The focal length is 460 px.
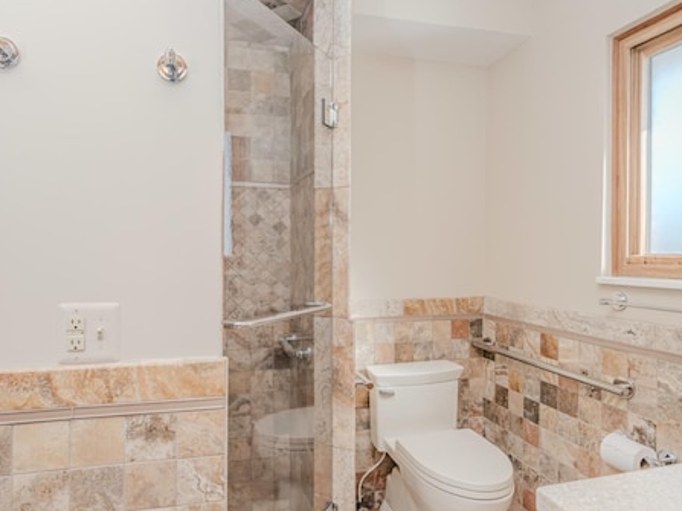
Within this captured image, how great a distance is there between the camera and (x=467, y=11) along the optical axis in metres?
2.16

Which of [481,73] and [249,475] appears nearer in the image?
[249,475]

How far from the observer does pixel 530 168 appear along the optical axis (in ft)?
7.24

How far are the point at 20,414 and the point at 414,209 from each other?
1879 mm

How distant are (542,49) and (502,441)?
1928mm

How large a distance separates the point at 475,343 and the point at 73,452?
1928 mm

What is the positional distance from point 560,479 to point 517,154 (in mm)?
1516

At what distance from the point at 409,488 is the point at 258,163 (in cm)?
148

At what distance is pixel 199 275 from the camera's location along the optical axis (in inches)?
48.9

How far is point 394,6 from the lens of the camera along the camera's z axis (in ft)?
6.84

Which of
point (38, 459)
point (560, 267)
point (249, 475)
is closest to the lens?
point (38, 459)

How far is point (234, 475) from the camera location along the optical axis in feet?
4.25

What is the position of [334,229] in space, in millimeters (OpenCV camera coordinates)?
(-21, -95, 1714)

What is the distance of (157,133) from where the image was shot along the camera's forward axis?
1215mm

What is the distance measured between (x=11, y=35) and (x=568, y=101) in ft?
6.44

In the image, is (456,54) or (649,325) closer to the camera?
(649,325)

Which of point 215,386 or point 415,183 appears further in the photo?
point 415,183

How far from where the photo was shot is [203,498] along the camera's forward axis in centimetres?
119

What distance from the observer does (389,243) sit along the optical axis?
2.40 meters

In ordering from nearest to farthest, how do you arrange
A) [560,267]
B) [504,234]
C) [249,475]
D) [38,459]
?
[38,459] < [249,475] < [560,267] < [504,234]

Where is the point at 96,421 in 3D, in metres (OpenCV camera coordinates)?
(-0.60, 0.41, 1.14)

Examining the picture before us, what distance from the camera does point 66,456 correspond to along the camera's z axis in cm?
112

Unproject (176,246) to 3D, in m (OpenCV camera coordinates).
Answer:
(-0.43, -0.02, 1.23)
